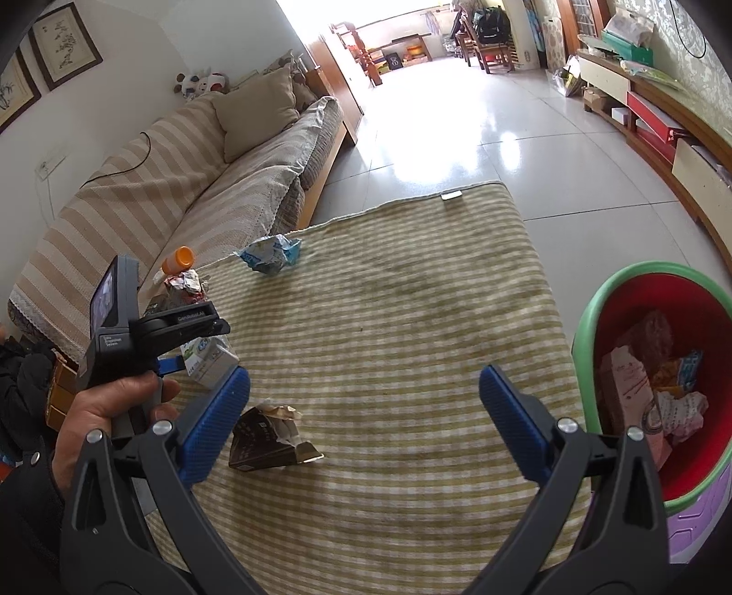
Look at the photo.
Q: What's the camera depth reading for the spot at (487, 469)? Report lengths in metres.
A: 0.141
Q: What's the camera depth reading for the spot at (452, 77)? Report lengths in metres.
A: 2.125
Q: What's the camera depth reading for the spot at (556, 446)? Report lengths in metres.
A: 0.058
Q: What's the camera depth reading for the spot at (268, 406)? Report lengths in metres.
A: 0.201
Q: What's the camera depth reading for the spot at (340, 173)? Report lengths in metres.
A: 1.503
Q: What's the camera depth reading for the spot at (571, 304)? Report lengths in metres.
A: 0.589
